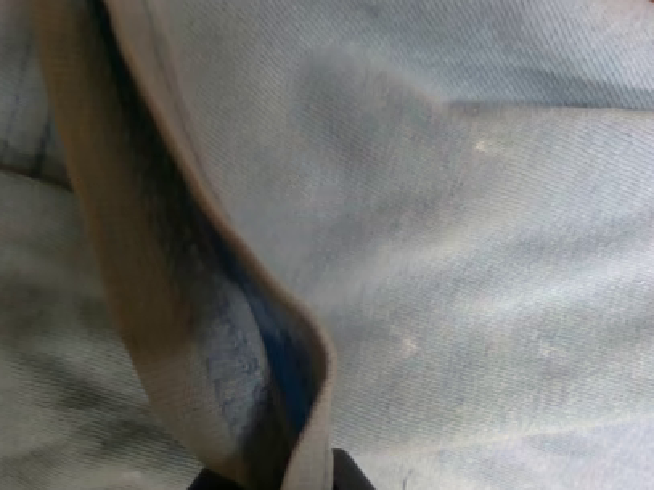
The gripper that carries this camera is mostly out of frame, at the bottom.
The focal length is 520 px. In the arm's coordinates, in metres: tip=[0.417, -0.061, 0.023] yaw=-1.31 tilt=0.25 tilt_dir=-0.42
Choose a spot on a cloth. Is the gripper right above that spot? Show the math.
Cloth: pixel (476, 208)
Spot straight below the gripper: (265, 399)
Gap right in the picture ≈ 0.048 m
Gap up in the picture ≈ 0.044 m
Picture right, in the arm's axes = (cos(yaw), sin(yaw)) = (cos(-1.31), sin(-1.31)) = (0.258, -0.966)
Picture up, in the arm's axes = (-sin(yaw), cos(yaw)) = (0.966, 0.258)
Move = gap right × picture right + gap up × picture up = 0.048 × (0.258, -0.966) + 0.044 × (0.966, 0.258) = (0.055, -0.035) m
Target = tip + move = (0.417, -0.061) + (0.055, -0.035) = (0.472, -0.096) m
Distance to move = √(0.055² + (-0.035)²) = 0.065 m
Lined up (within 0.02 m)? 0.065 ≥ 0.02, so no
